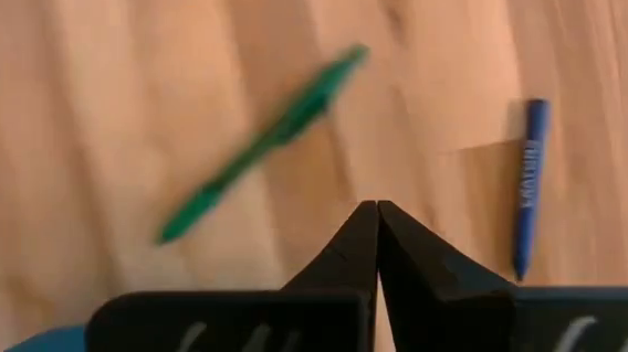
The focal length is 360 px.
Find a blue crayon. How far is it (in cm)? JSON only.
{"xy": [529, 184], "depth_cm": 16.5}
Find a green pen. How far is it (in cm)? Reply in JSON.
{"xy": [262, 145], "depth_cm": 17.5}
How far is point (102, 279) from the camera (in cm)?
19.0
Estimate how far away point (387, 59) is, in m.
0.167
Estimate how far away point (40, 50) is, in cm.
18.2
